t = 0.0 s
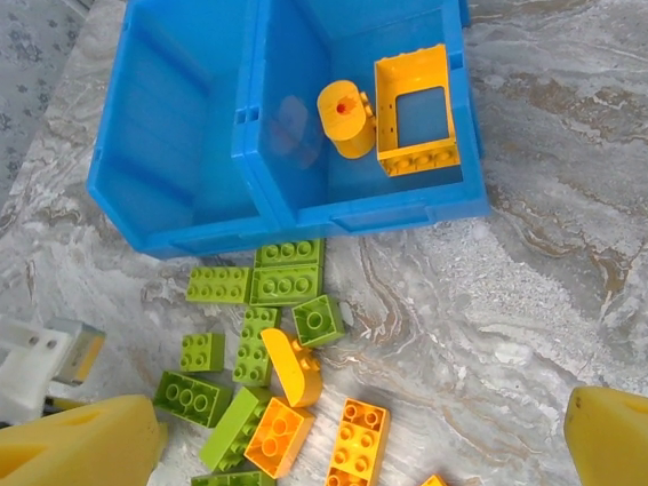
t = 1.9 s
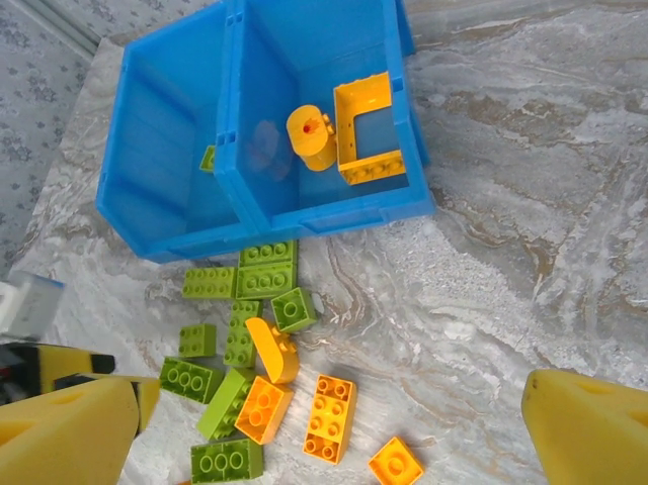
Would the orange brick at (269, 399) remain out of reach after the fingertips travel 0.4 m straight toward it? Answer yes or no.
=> No
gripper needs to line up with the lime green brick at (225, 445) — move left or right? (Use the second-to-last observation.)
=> Left
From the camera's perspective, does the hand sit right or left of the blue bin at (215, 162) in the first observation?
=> Right
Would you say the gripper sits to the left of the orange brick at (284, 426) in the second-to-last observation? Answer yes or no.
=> No
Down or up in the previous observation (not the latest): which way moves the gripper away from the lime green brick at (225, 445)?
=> Up
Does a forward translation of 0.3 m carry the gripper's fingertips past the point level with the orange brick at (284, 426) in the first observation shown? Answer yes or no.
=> Yes
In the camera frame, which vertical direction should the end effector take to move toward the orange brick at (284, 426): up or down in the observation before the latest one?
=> Down
